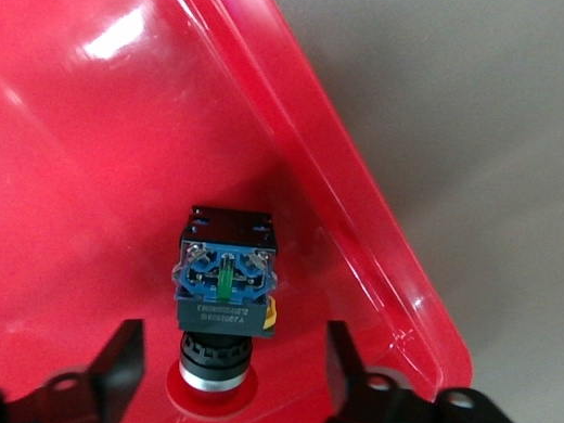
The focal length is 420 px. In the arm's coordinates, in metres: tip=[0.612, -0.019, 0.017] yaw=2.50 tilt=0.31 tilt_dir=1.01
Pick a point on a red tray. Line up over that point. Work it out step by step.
Red tray: pixel (112, 77)
Spot straight below the gripper: (235, 338)
Gap right in the picture ≈ -0.040 m
Gap up in the picture ≈ 0.097 m
Picture right, in the arm's axes = (cos(yaw), sin(yaw)) = (cos(2.50), sin(2.50)) = (-0.801, 0.598)
Picture up, in the arm's axes = (-sin(yaw), cos(yaw)) = (-0.598, -0.801)
Move = gap right * picture right + gap up * picture up = -0.040 * (-0.801, 0.598) + 0.097 * (-0.598, -0.801) = (-0.026, -0.102) m
New position = tip + move = (0.612, -0.019) + (-0.026, -0.102) = (0.586, -0.121) m
Distance to move = sqrt((-0.026)^2 + (-0.102)^2) = 0.105 m
Lined up before moving (within 0.02 m)? 0.105 >= 0.02, so no
